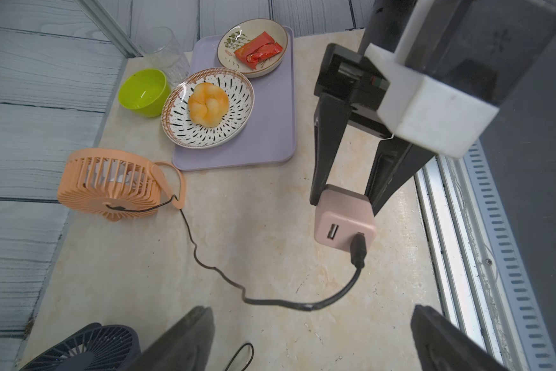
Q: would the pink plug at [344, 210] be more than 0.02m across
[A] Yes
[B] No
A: [A]
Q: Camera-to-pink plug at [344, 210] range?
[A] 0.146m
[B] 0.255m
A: [A]
